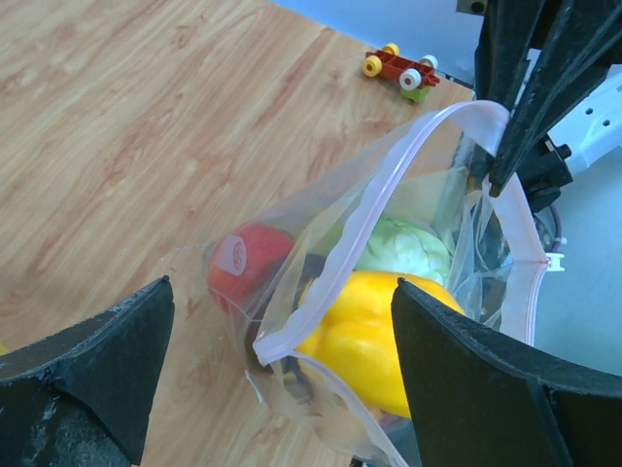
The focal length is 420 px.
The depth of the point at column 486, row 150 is 16 centimetres.
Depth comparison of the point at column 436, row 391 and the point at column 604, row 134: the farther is the point at column 604, row 134.
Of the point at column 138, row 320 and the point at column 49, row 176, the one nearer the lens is the point at column 138, row 320.
